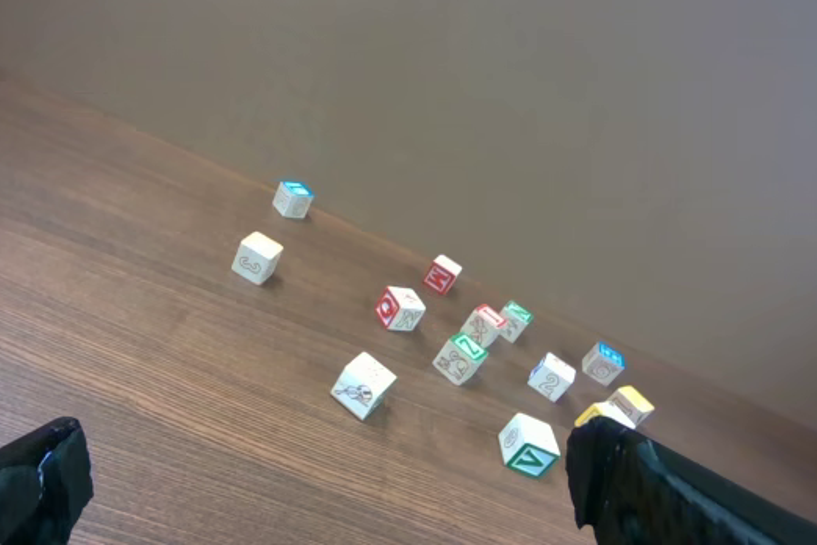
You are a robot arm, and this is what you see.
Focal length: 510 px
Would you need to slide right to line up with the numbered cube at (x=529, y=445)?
Yes

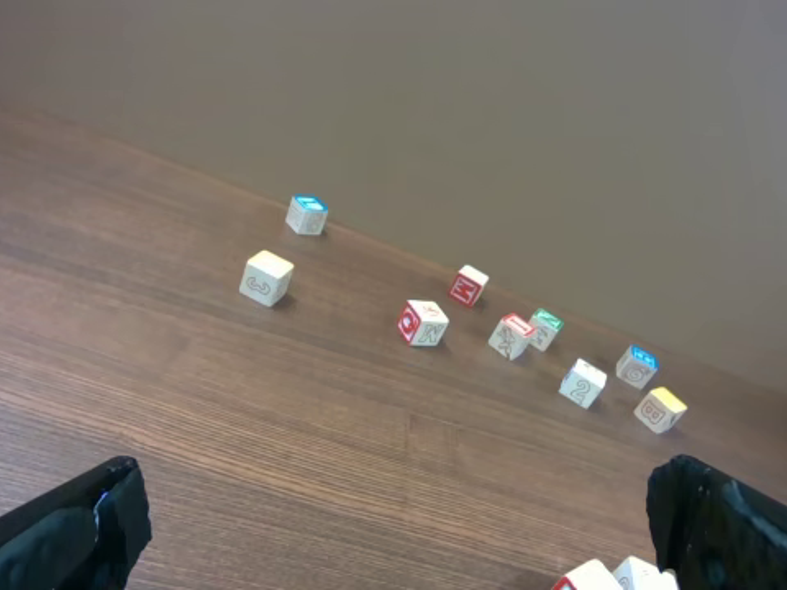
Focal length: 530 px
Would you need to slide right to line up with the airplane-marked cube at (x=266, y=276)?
No

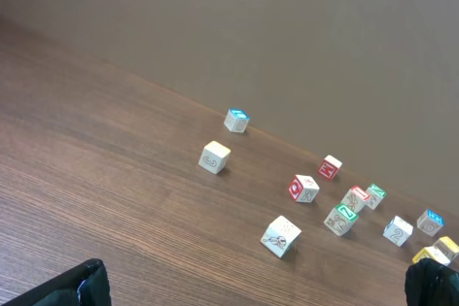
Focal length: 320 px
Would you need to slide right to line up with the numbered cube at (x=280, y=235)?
Yes

